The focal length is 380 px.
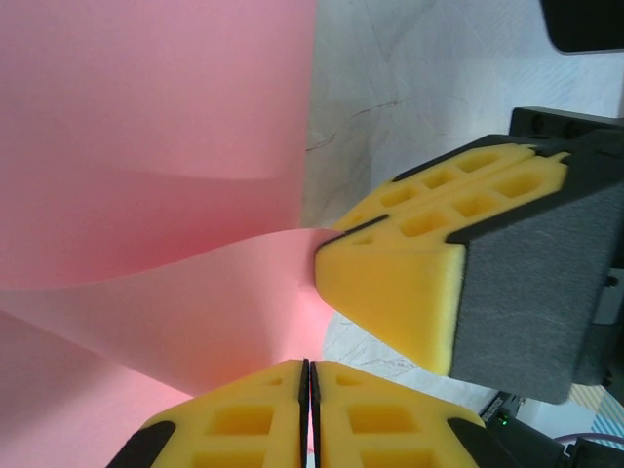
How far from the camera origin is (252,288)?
0.106m

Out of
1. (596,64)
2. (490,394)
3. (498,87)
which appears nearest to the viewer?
(498,87)

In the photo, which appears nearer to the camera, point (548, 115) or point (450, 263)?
point (450, 263)

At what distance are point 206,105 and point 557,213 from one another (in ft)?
0.264

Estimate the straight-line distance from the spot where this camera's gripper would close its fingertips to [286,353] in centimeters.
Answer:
3.0

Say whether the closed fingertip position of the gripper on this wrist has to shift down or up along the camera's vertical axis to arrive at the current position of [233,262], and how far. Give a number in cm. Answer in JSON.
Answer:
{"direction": "up", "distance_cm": 2.8}

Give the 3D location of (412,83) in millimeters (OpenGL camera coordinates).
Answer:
(42, 60, -149)

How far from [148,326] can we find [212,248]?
2.6 centimetres

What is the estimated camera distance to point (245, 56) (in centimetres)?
9.6

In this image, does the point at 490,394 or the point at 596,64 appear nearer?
the point at 596,64

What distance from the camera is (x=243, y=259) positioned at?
10.3 centimetres

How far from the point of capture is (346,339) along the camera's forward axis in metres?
0.166

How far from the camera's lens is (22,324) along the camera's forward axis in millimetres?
78

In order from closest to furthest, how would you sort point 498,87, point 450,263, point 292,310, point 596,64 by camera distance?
point 450,263
point 292,310
point 498,87
point 596,64

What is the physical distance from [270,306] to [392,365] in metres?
0.121

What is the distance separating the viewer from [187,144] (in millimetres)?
92

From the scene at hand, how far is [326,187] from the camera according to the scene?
0.429 ft

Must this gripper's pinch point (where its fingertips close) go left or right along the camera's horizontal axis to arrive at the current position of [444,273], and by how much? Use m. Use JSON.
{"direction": "right", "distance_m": 0.028}

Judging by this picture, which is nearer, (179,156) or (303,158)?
(179,156)

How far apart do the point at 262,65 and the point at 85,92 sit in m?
0.044

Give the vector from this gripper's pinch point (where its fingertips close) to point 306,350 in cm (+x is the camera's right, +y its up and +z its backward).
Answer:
(-0.1, -0.4, -3.7)

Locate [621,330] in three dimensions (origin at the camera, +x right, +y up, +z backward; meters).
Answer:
(0.076, -0.023, -0.092)

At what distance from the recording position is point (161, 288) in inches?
3.62

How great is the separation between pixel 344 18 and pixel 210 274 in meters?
0.086

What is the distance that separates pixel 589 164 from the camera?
0.084 m

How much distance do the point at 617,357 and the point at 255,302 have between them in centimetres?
9.4

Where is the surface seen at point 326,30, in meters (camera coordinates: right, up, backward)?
(0.006, 0.060, -0.112)
